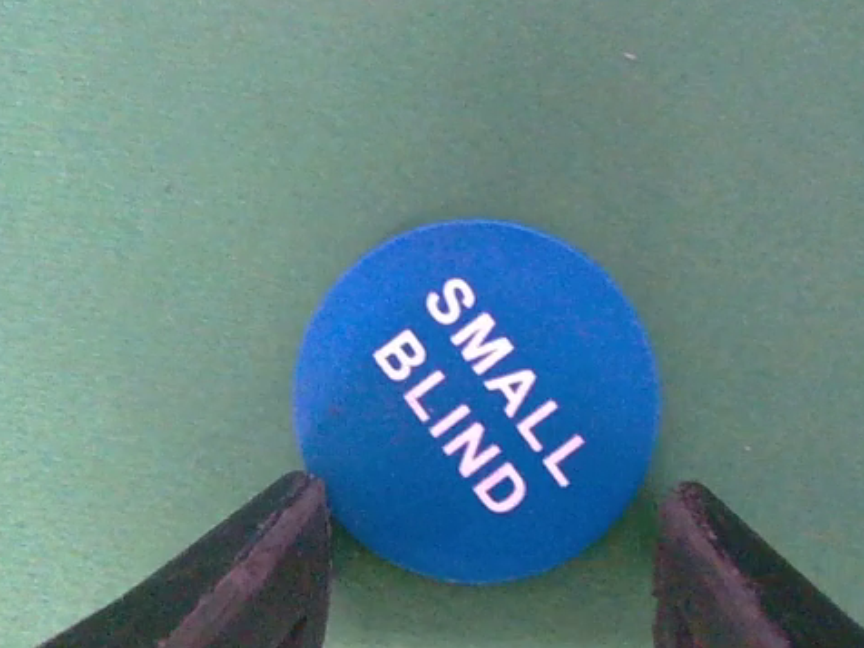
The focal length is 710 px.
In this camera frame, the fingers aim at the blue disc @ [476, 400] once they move up.
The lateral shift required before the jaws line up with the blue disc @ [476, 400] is 0.3 centimeters to the left.
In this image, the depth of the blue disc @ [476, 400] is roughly 9.1 centimeters.
